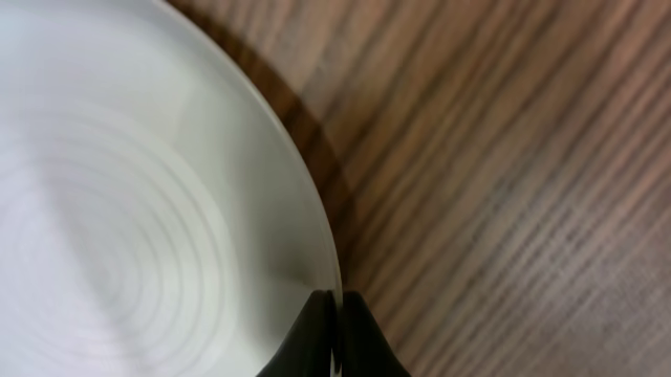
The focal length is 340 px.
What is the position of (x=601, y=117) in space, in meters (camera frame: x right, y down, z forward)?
(0.069, -0.018, 0.086)

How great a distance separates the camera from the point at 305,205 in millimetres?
101

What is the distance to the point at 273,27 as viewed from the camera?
90 millimetres

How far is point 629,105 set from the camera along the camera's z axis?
0.278 ft

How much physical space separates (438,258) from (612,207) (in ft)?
0.16

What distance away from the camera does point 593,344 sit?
10.2 centimetres

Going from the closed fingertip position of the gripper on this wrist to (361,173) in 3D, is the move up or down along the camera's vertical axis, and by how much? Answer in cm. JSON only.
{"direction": "up", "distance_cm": 3.9}

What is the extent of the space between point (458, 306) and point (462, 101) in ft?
0.20

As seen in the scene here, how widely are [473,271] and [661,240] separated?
0.164 feet

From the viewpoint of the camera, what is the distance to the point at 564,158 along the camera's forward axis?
0.295 ft

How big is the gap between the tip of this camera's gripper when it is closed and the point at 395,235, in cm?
2.9

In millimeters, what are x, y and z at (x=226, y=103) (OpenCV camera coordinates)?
(-30, -24, 97)

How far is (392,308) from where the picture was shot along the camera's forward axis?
0.11 metres

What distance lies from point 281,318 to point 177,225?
45mm

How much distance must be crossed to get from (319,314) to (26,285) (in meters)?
0.12

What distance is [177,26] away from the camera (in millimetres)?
93

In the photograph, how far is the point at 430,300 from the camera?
105 millimetres

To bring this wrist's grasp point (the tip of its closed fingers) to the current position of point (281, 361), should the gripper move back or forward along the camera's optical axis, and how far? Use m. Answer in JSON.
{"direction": "back", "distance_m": 0.037}

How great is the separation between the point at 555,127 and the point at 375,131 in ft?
0.15

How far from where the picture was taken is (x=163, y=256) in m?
0.11

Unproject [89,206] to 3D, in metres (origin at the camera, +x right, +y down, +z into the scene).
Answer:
(-0.081, 0.007, 0.112)

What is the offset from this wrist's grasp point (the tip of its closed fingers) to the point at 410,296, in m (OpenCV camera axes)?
(0.024, -0.001, 0.011)
